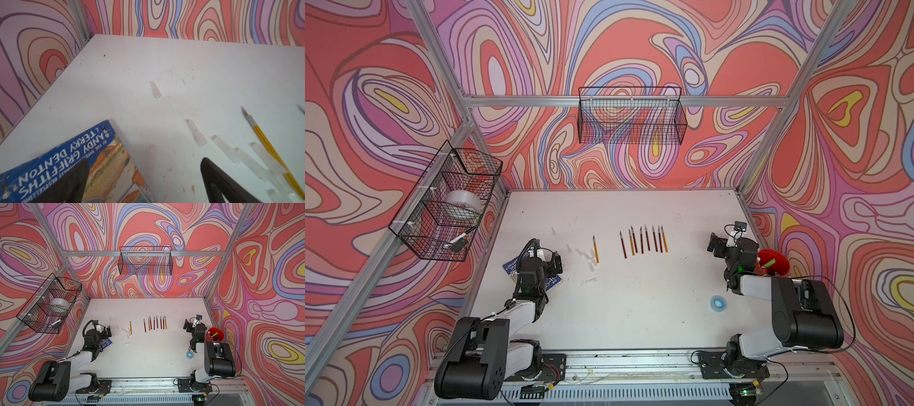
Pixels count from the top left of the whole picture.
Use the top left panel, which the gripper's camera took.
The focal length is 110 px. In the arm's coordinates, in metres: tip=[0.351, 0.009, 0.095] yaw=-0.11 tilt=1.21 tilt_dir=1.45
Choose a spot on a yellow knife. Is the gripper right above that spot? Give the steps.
Yellow knife: at (266, 141)
Going straight down, the gripper lands at: (143, 179)
Gap right in the picture ≈ 0.202 m
Gap up in the picture ≈ 0.051 m
Picture right, in the arm's axes = (cos(yaw), sin(yaw)) = (cos(-0.11), sin(-0.11)) = (0.994, -0.110)
Picture up, in the arm's axes = (-sin(yaw), cos(yaw)) = (0.110, 0.994)
Move = gap right × picture right + gap up × picture up = 0.202 × (0.994, -0.110) + 0.051 × (0.110, 0.994) = (0.206, 0.028) m
Target = tip + move = (0.351, 0.009) + (0.206, 0.028) = (0.557, 0.037) m
Distance to move = √(0.206² + 0.028²) = 0.208 m
Lined up (within 0.02 m)? 0.208 ≥ 0.02, so no
